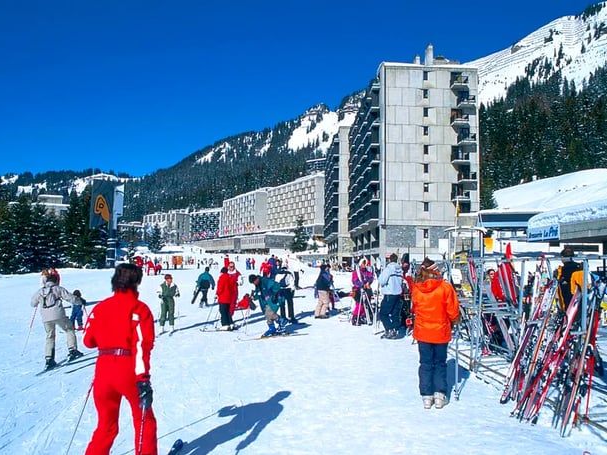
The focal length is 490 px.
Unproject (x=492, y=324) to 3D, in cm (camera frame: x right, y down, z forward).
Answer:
(370, 190, 962)

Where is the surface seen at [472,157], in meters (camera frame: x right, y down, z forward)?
(17.18, -7.12, 49.92)

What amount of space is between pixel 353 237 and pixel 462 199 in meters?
23.1

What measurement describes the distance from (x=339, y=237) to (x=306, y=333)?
6549cm

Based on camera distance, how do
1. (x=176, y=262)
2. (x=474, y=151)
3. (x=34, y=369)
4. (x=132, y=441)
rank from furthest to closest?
1. (x=176, y=262)
2. (x=474, y=151)
3. (x=34, y=369)
4. (x=132, y=441)

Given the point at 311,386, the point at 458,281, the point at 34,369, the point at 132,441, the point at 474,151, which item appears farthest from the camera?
the point at 474,151

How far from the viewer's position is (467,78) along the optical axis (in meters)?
50.5

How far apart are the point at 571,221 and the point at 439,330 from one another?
639 inches

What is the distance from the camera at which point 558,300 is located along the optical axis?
686cm

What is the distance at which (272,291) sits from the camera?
1209 centimetres

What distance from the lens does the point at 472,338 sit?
8478 mm

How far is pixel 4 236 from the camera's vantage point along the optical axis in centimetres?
5187

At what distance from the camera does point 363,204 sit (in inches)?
2338

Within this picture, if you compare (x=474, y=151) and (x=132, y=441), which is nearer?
(x=132, y=441)

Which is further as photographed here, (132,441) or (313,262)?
(313,262)

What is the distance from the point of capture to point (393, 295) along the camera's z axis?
11302 mm

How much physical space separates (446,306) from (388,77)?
47737mm

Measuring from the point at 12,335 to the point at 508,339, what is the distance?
41.6ft

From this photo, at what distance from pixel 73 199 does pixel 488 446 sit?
64.2 metres

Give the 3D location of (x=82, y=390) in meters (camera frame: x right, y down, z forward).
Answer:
(-3.38, 2.49, 7.36)

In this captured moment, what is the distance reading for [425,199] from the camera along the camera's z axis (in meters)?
49.5

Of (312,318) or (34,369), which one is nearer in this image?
(34,369)

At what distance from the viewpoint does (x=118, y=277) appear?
4.07 m
